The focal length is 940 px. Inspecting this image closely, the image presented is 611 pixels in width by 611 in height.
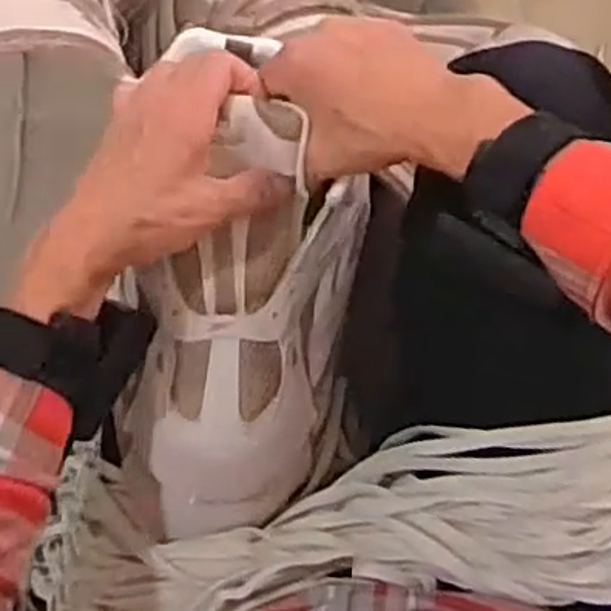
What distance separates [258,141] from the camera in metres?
0.476

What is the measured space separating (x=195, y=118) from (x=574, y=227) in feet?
0.638

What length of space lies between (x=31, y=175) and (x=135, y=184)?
7.29 inches

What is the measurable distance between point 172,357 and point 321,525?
0.120 meters

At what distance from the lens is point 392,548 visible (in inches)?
19.10

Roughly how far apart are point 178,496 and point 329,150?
19.0 cm

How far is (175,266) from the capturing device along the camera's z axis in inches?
18.97

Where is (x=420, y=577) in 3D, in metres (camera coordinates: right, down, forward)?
(0.059, 0.139, 0.477)

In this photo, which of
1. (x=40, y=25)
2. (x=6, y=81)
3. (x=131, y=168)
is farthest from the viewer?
(x=6, y=81)

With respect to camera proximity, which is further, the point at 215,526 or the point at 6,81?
the point at 6,81

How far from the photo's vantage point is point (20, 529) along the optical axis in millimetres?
415

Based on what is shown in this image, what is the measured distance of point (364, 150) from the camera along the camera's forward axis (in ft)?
1.449

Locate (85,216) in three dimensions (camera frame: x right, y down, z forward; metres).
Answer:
(-0.101, -0.041, 0.437)

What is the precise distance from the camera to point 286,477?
51.0 cm

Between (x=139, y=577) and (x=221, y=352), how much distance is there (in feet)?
0.416

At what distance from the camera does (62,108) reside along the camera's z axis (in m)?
0.605

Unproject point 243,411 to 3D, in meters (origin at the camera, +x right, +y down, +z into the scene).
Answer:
(-0.031, 0.052, 0.469)

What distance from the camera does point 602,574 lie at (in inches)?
18.69

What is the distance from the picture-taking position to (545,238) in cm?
38.8

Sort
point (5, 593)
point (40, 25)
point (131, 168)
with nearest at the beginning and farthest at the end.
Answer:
point (5, 593) → point (131, 168) → point (40, 25)

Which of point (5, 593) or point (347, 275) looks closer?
point (5, 593)

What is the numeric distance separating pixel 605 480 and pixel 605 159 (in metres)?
0.191

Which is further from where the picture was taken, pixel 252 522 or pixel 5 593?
pixel 252 522
